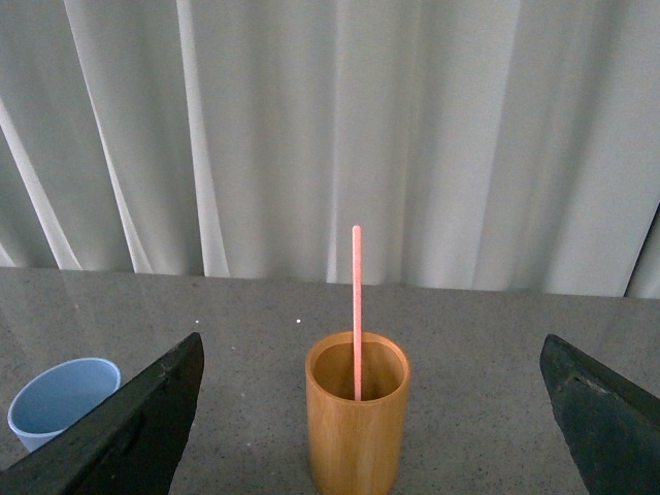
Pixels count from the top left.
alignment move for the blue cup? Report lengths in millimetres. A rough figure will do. left by 238 millimeters; down by 213 millimeters
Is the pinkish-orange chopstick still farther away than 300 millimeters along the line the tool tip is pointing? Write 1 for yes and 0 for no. 0
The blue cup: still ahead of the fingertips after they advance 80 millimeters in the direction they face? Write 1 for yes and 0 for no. 1
